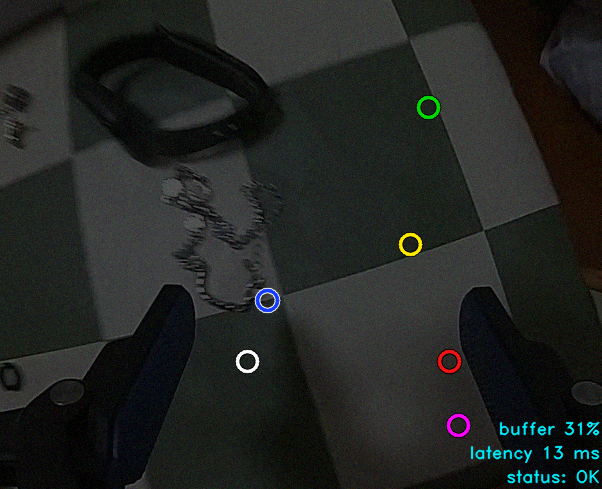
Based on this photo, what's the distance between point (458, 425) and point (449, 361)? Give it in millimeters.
24 millimetres

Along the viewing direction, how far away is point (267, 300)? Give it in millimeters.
177 millimetres

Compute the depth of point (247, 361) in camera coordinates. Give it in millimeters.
176 millimetres

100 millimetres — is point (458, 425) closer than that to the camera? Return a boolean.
False

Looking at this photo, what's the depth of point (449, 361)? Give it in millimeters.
165 millimetres

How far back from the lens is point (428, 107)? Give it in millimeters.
176 millimetres

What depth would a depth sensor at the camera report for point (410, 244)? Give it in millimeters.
172 millimetres

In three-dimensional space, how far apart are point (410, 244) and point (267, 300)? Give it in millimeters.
55 millimetres

